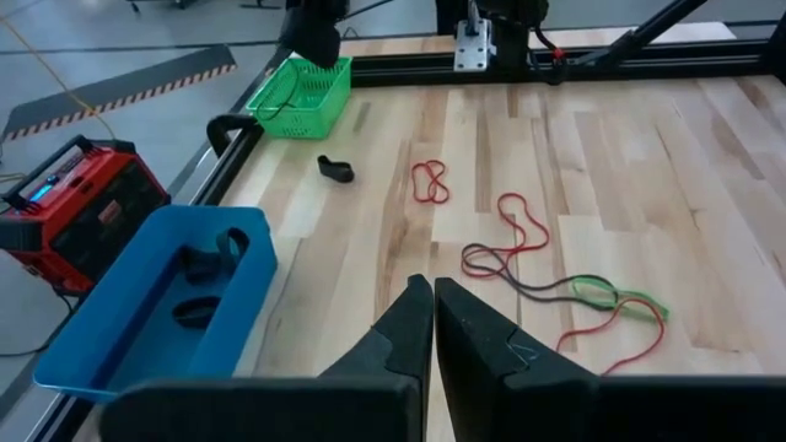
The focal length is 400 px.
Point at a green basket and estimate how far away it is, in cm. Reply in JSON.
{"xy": [299, 111], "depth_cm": 52.8}
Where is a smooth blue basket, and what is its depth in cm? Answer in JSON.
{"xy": [120, 345], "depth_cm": 36.1}
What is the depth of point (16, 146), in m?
2.397
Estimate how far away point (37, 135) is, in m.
2.462
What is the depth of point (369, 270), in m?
0.402
